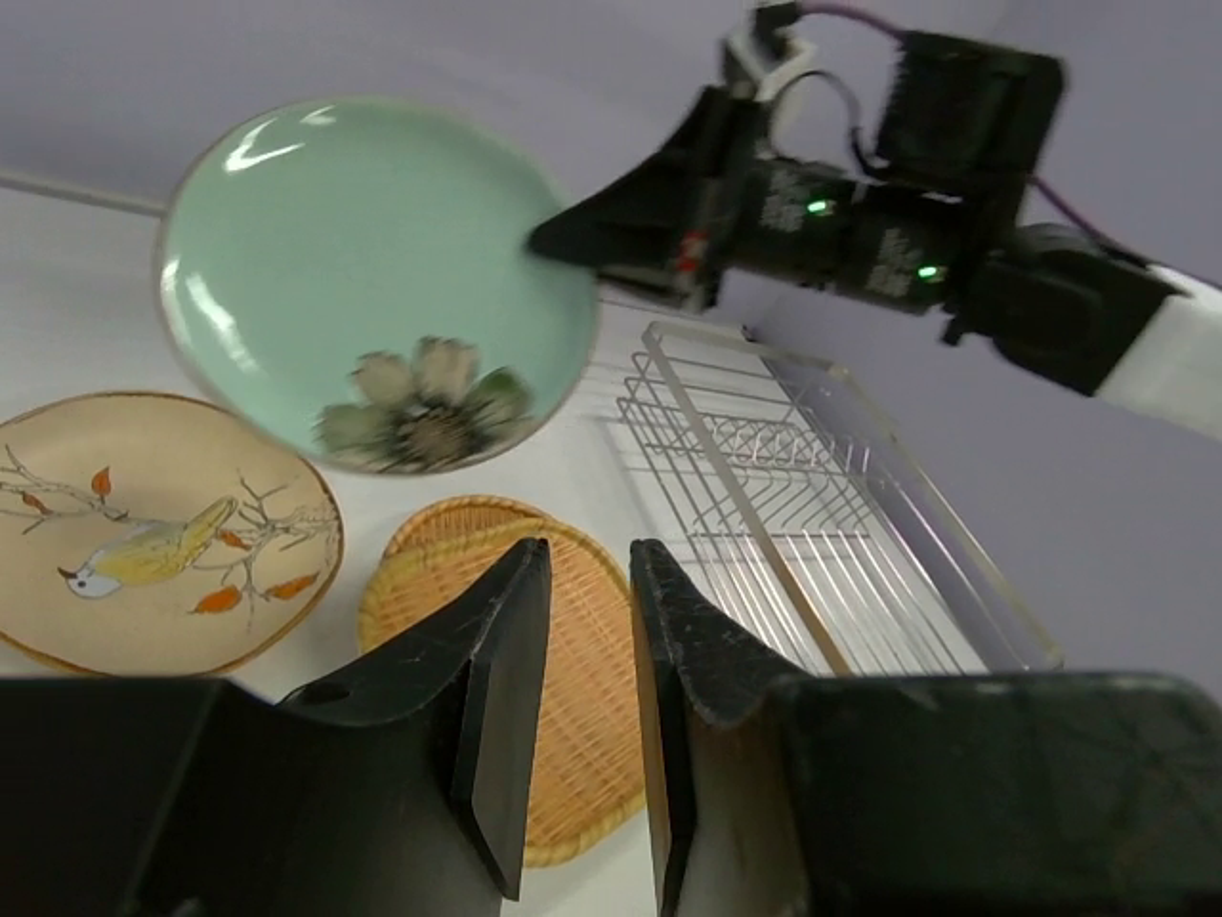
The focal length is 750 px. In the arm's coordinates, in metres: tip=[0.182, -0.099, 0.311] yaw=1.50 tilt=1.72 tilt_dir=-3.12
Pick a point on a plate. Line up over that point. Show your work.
Plate: pixel (358, 297)
Going straight down, the gripper lands: below the picture
Offset right in the picture ≈ -0.073 m
Offset up in the picture ≈ 0.206 m
Picture right, in the arm's axes = (cos(yaw), sin(yaw)) = (cos(1.50), sin(1.50)) = (0.071, 0.997)
Picture up, in the arm's axes = (-sin(yaw), cos(yaw)) = (-0.997, 0.071)
Move = offset right × picture right + offset up × picture up = -0.073 × (0.071, 0.997) + 0.206 × (-0.997, 0.071) = (-0.211, -0.058) m
Target = tip + move = (0.182, -0.099) + (-0.211, -0.058) = (-0.029, -0.157) m
Distance to move = √((-0.211)² + (-0.058)²) = 0.219 m
Lined up before the move (within 0.02 m)? 0.219 ≥ 0.02, so no
